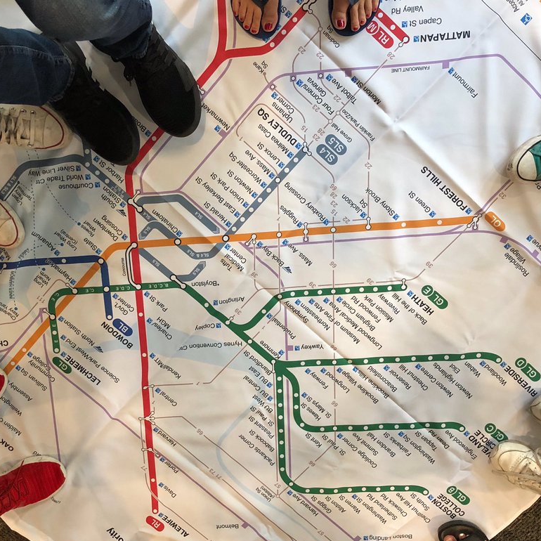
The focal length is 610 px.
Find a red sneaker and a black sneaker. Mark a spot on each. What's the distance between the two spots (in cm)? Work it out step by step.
Red sneaker: pixel (9, 487), depth ≈ 131.5 cm
Black sneaker: pixel (97, 113), depth ≈ 123.3 cm
Gap across the image ≈ 81.5 cm
Depth gap = 131.5 − 123.3 = 8.2 cm
Distance = √(gap across the image² + depth gap²) = √(81.5² + 8.2²) = 81.9 cm
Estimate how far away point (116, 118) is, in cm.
124.9
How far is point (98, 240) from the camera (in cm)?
133.3
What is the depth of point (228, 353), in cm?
133.7
